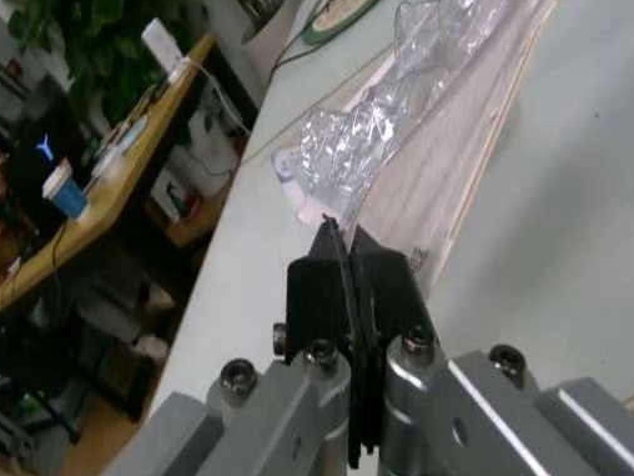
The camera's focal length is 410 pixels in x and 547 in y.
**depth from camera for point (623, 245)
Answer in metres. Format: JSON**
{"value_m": 0.182}

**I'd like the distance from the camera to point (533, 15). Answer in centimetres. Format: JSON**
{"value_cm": 15.3}

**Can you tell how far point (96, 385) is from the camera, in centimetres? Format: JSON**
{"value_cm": 177.7}

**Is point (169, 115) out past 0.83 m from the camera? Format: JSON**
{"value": true}

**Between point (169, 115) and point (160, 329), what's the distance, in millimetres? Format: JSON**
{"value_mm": 1033}

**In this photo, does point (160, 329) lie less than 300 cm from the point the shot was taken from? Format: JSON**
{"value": true}

